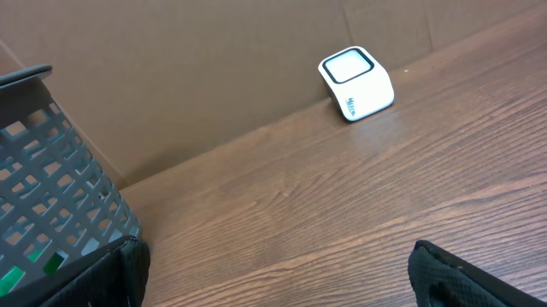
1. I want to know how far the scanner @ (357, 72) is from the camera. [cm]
About 46.0 cm.
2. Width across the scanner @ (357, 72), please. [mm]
About 93 mm.
